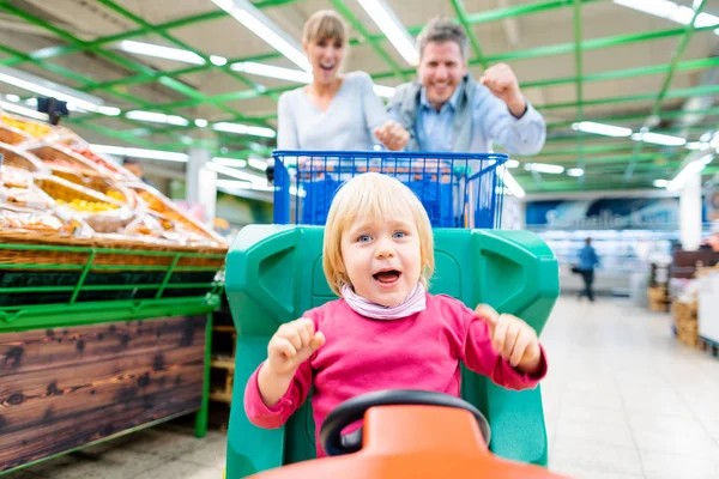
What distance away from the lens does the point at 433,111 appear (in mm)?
2014

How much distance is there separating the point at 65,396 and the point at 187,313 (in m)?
0.68

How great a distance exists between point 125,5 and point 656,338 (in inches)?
334

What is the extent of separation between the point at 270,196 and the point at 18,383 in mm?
19853

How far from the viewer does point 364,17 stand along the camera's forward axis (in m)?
7.70

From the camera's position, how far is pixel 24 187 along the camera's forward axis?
2006 mm

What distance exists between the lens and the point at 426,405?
0.76 metres

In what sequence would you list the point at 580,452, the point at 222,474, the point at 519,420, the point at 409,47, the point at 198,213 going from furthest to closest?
the point at 409,47 → the point at 198,213 → the point at 580,452 → the point at 222,474 → the point at 519,420

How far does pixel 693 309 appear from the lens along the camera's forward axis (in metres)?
5.59

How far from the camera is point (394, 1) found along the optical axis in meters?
7.44

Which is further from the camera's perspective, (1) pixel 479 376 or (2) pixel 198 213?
(2) pixel 198 213

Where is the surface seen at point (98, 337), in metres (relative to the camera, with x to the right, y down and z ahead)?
(-1.04, 0.39, 1.90)

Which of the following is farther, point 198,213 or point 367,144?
point 198,213

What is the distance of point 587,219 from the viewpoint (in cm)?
1711

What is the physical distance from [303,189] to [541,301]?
80cm

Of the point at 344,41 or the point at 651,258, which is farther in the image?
the point at 651,258

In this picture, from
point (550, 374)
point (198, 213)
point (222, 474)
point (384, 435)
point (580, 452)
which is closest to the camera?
point (384, 435)

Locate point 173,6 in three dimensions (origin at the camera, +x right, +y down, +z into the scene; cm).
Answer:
(-266, -333, 683)

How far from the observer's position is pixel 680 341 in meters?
5.94

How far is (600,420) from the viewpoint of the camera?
9.25 ft

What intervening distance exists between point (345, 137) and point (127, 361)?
1329mm

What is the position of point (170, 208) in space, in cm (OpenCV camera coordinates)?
(-108, -17, 273)

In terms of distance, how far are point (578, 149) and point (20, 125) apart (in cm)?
1139
